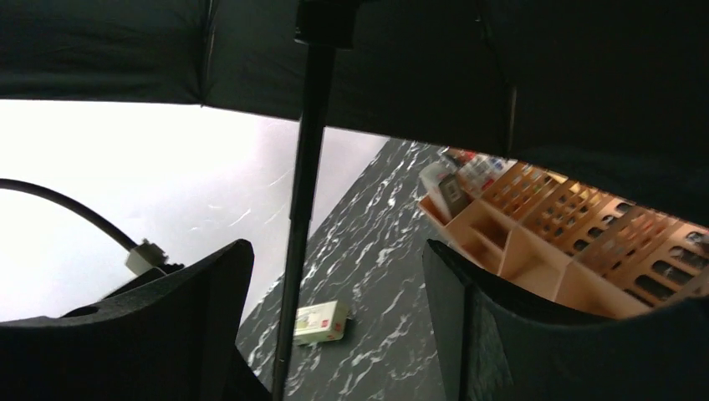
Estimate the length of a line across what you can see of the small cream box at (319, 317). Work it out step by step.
Real size ≈ 6.5 cm
Edge pixels: (318, 304), (323, 342)
Size in pixels = √((323 − 318)² + (342 − 304)²) = 38 px
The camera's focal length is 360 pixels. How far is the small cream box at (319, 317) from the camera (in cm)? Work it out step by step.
Depth = focal length × real size / size in pixels = 360 × 6.5 / 38 = 61.6 cm
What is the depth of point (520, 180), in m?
0.521
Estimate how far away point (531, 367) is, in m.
0.061
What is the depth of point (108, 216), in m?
0.697
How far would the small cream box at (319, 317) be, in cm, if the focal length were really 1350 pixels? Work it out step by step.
Depth = focal length × real size / size in pixels = 1350 × 6.5 / 38 = 230.9 cm
